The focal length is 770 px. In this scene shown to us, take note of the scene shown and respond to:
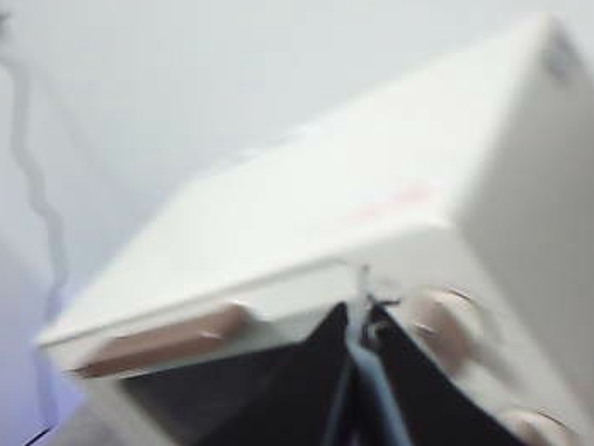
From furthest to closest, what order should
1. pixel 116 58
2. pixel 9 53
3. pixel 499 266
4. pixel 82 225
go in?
pixel 82 225 → pixel 9 53 → pixel 116 58 → pixel 499 266

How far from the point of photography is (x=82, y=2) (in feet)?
3.368

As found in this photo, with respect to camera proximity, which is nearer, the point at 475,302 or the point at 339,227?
the point at 475,302

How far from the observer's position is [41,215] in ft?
4.577

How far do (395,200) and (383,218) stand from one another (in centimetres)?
1.4

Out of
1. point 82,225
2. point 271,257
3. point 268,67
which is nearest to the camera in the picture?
point 271,257

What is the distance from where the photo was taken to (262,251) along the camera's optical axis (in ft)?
1.336

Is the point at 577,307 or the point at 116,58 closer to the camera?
the point at 577,307

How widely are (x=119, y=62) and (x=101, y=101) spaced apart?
0.294ft

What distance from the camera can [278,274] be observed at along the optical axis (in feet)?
1.261

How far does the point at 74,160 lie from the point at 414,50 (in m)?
0.641

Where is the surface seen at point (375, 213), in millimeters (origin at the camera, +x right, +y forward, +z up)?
(36, 353, 4)

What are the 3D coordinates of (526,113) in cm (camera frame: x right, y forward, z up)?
(11.5, 37.4, 5.5)

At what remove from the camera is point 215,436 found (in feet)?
0.291

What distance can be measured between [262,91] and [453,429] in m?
0.916

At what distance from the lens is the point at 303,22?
888 millimetres

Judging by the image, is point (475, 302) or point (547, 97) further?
point (547, 97)

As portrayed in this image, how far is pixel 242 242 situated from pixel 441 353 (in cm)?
14.8

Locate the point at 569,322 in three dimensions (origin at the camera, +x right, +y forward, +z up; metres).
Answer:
(0.125, 0.349, -0.046)

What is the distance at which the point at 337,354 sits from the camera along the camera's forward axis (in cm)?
10.8

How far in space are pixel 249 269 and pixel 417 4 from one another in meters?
0.507

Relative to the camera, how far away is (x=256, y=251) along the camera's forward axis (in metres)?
0.413

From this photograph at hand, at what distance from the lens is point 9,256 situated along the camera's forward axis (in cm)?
139.7
